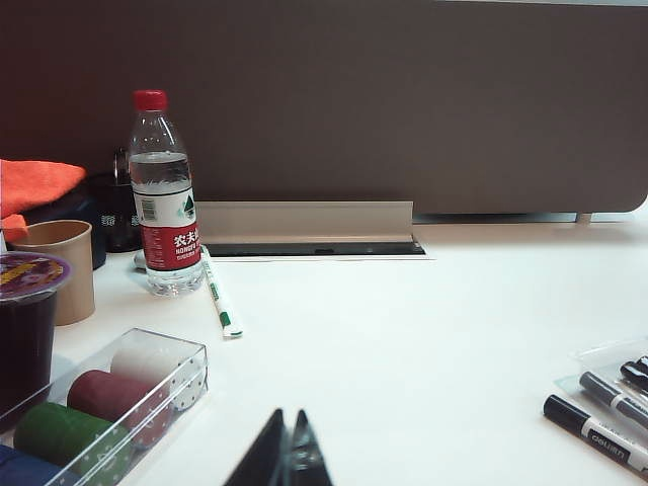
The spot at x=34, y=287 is 0.114 m above the table.
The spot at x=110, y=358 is 0.034 m above the table.
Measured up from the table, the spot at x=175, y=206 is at 0.112 m.
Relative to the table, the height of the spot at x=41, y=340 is 0.069 m.
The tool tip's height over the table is 0.185 m.
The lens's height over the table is 0.254 m.
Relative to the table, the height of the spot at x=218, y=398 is 0.000 m.
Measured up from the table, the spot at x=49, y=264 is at 0.116 m.
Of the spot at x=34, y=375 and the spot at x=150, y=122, the spot at x=34, y=375 is lower.
